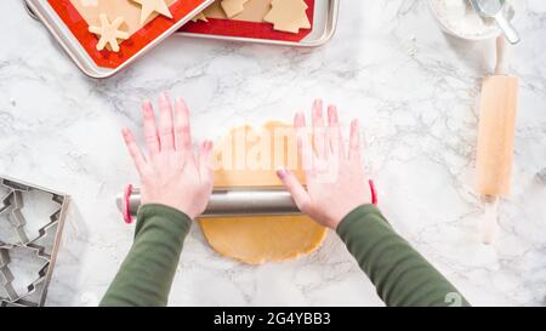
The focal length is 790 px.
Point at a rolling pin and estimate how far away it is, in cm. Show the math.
Position in the image: (229, 203)
Edges: (118, 205), (375, 198)
Size in pixels = √((375 - 118)² + (205 - 198)²) = 257 px
Real size ≈ 39.5 cm
Depth = focal length × real size / size in pixels = 790 × 39.5 / 257 = 121.4 cm
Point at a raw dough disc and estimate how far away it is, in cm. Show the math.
Position in the image: (260, 228)
Edges: (248, 126), (268, 261)
Size in pixels = √((268 - 248)² + (261 - 126)²) = 136 px
Real size ≈ 21.9 cm
Depth = focal length × real size / size in pixels = 790 × 21.9 / 136 = 127.2 cm
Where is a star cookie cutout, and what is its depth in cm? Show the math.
Position in the image: (109, 33)
Edges: (102, 13), (115, 51)
Size in pixels = √((115 - 102)² + (51 - 13)²) = 40 px
Real size ≈ 6.2 cm
Depth = focal length × real size / size in pixels = 790 × 6.2 / 40 = 122.5 cm
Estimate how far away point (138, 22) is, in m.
1.230
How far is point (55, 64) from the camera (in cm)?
126.5
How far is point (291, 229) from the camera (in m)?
1.263
